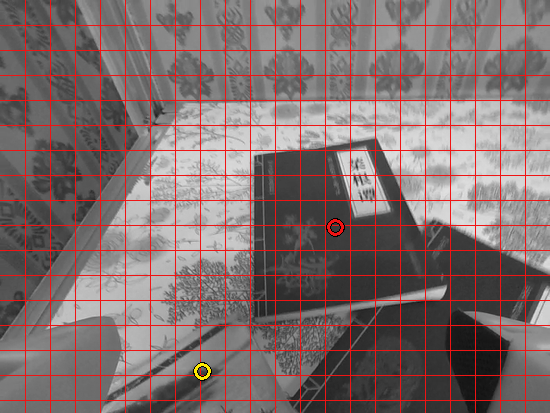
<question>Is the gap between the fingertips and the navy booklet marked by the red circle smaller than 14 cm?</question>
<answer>No</answer>
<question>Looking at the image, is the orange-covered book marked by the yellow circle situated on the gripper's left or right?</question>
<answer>left</answer>
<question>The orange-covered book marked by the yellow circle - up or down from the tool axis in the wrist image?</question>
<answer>down</answer>
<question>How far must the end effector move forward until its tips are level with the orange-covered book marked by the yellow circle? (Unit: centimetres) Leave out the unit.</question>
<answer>6.2</answer>
